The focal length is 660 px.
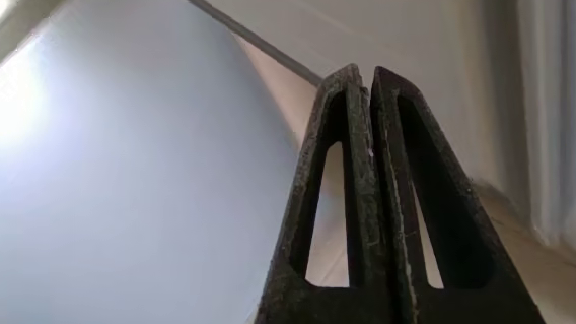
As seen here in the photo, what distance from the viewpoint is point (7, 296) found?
0.813 metres

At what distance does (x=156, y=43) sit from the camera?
0.815 m

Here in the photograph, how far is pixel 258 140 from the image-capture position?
1051mm

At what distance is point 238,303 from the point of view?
47.67 inches

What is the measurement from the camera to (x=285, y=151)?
110.2 centimetres

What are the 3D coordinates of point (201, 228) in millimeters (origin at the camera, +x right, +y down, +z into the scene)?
(-138, 98, 1034)

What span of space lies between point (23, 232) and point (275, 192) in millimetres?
444

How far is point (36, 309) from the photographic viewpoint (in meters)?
0.857

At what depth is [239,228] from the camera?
111.0 cm

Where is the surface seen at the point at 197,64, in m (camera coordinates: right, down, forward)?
(-0.126, -0.133, 0.881)

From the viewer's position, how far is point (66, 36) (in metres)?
0.722

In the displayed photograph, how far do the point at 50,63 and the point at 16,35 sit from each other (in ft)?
0.147

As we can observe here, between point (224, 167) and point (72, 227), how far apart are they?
10.07 inches

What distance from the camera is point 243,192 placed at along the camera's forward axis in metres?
1.078

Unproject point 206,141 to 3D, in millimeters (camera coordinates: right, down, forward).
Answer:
(-122, -32, 958)
